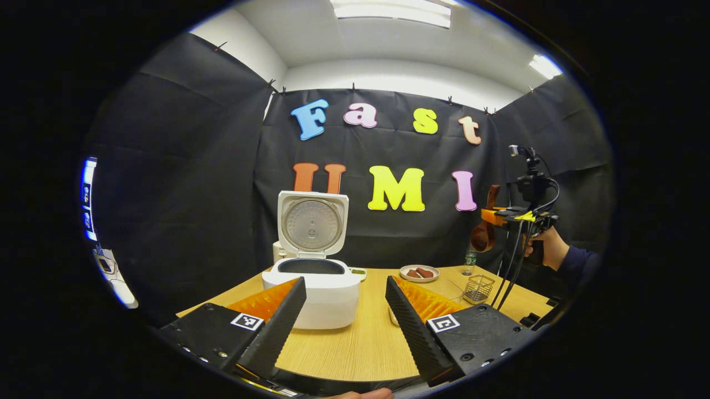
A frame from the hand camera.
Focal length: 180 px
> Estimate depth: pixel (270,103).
1.027 m.
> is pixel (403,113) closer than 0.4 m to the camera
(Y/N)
N.
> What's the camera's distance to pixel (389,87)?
1.098 m.
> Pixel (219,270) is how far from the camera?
0.675 m.
